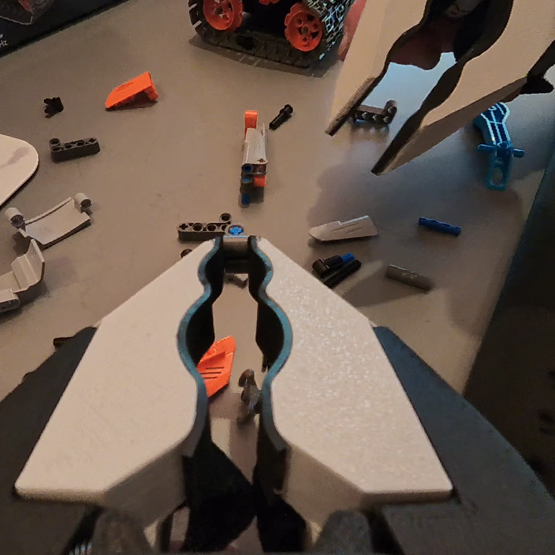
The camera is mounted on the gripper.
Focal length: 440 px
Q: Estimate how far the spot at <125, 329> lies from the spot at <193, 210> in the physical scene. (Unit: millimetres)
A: Straight line: 186 mm.
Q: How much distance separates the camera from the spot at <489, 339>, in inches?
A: Around 8.5 in.
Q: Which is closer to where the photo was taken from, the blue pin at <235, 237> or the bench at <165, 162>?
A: That's the blue pin.
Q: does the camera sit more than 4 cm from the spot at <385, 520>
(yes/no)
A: yes
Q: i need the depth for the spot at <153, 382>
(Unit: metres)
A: 0.079 m or so.
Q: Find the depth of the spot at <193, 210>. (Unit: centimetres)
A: Its depth is about 26.8 cm.
